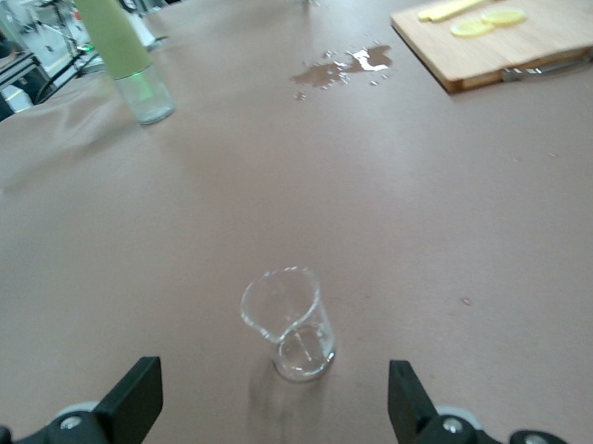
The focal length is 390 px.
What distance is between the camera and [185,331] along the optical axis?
0.992ft

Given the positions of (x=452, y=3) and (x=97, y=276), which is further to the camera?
(x=452, y=3)

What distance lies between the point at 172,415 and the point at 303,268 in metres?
0.141

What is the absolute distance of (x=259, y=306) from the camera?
0.301 meters

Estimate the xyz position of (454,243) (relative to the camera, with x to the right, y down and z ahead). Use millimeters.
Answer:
(121, 17, 295)

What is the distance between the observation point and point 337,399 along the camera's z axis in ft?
0.756

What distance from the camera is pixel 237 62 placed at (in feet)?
2.607

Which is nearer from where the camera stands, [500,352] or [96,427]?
[96,427]

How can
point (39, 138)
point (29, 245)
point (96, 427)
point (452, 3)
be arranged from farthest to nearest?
point (39, 138) > point (452, 3) > point (29, 245) > point (96, 427)

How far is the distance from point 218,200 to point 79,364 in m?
0.204

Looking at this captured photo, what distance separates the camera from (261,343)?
275 millimetres

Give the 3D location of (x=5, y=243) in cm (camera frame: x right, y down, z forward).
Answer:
(-36.5, 2.7, 48.9)

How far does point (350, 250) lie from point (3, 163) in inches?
27.97

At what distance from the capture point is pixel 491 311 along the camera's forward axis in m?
0.245

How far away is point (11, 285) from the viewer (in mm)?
415

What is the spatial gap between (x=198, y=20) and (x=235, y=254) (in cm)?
115.0

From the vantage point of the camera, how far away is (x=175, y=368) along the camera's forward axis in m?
0.279

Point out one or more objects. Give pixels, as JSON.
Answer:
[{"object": "small clear glass beaker", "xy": [288, 324]}]
